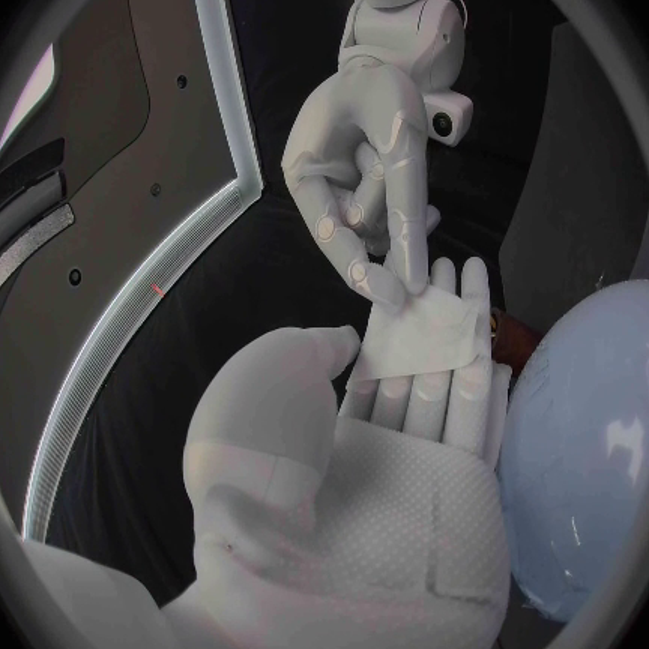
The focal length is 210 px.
From the camera's point of view, how much farther is the spot at pixel [173, 295] than the spot at pixel [150, 436], in inches? Reply in plain English.
Answer:
The spot at pixel [173, 295] is 15.6 inches farther back.
From the camera's point of view, how much farther is the spot at pixel [227, 263] than the spot at pixel [443, 227], in inches? Reply in plain English.
Answer:
The spot at pixel [227, 263] is 10.3 inches farther back.
From the camera's point of view, how much farther is the spot at pixel [227, 287] than the spot at pixel [475, 166], in inches? Reply in plain English.
Answer:
The spot at pixel [227, 287] is 14.6 inches farther back.
